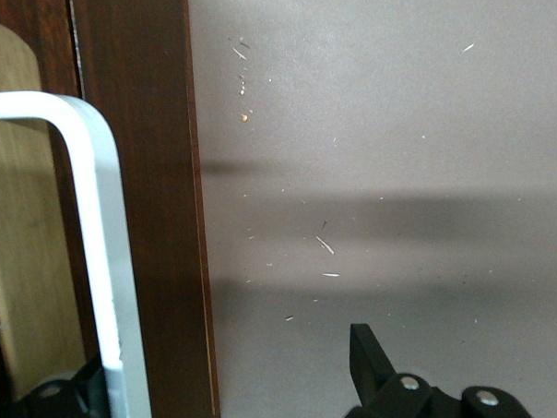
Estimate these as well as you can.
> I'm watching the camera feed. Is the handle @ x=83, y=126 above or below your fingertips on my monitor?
above
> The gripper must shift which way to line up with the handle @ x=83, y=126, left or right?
left
